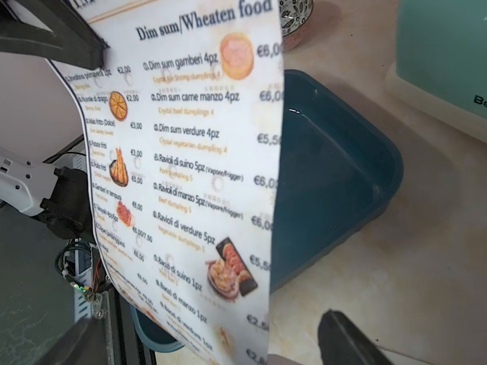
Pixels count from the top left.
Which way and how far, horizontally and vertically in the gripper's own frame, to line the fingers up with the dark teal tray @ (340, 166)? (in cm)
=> Go 17.3 cm right and 10.2 cm down.
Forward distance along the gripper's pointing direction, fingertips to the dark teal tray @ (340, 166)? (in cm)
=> 30.4 cm or so.
